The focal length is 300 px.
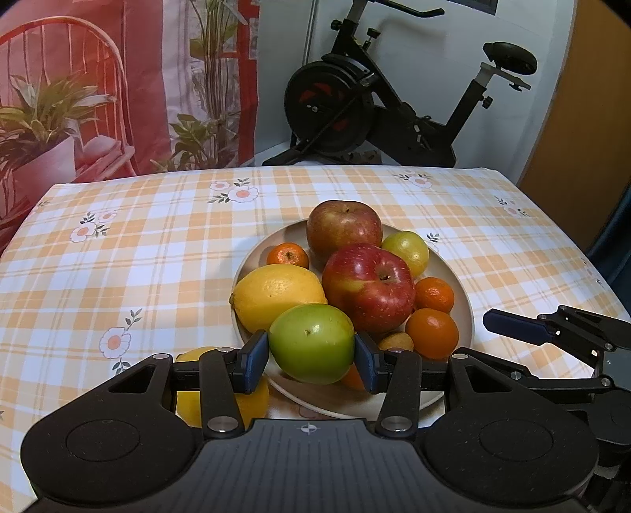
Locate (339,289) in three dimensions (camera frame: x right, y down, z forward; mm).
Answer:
(20, 14, 192)

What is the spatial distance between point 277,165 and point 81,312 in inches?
49.54

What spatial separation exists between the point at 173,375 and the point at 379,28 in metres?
1.592

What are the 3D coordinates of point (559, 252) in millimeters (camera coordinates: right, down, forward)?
(397, -24, 341)

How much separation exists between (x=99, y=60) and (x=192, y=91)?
0.301 metres

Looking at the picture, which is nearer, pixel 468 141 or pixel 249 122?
pixel 249 122

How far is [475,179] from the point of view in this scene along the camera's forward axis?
470 millimetres

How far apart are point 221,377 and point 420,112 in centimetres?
149.0

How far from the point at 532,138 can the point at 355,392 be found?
1.405 meters

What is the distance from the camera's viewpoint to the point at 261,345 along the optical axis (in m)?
0.127

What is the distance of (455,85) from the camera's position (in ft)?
3.397

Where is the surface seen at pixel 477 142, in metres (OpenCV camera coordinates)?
(0.794, -0.589, 1.135)

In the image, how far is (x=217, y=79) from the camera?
2.205ft

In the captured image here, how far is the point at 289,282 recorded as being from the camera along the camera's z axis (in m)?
0.191

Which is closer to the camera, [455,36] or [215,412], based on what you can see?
[215,412]

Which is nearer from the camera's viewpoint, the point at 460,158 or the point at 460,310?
the point at 460,310

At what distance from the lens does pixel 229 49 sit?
644 mm

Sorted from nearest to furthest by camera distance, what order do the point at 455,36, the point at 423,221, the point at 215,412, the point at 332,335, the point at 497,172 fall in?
1. the point at 215,412
2. the point at 332,335
3. the point at 423,221
4. the point at 497,172
5. the point at 455,36

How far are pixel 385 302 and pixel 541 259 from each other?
1.025ft

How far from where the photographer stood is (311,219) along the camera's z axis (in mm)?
247

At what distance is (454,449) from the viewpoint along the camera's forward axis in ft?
0.159

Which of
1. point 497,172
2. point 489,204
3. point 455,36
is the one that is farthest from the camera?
point 455,36

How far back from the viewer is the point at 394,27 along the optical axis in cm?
101.4
